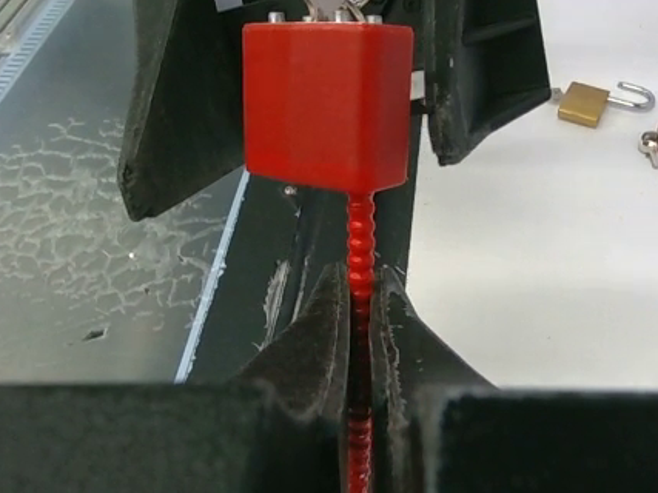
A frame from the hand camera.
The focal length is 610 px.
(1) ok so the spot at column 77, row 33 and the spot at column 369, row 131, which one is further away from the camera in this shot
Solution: the spot at column 77, row 33
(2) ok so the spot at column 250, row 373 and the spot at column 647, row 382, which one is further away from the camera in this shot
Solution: the spot at column 647, row 382
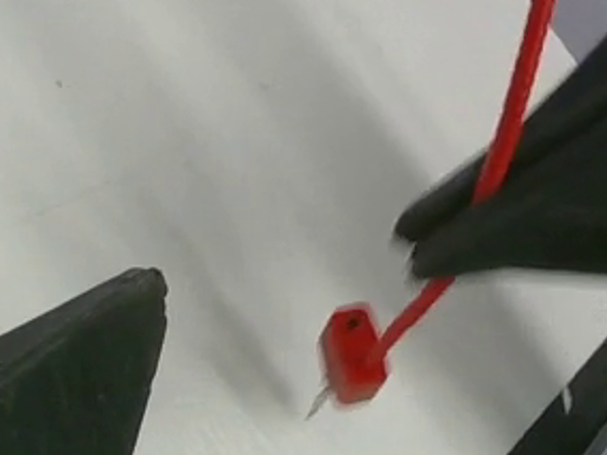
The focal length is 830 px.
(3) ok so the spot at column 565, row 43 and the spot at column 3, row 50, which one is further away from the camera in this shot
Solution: the spot at column 565, row 43
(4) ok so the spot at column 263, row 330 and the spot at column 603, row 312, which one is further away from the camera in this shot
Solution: the spot at column 603, row 312
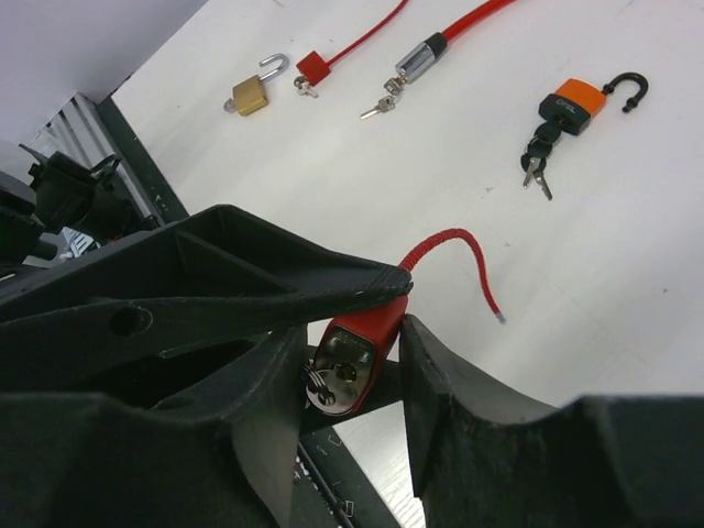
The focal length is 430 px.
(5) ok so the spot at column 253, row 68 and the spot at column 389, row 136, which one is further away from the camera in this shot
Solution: the spot at column 253, row 68
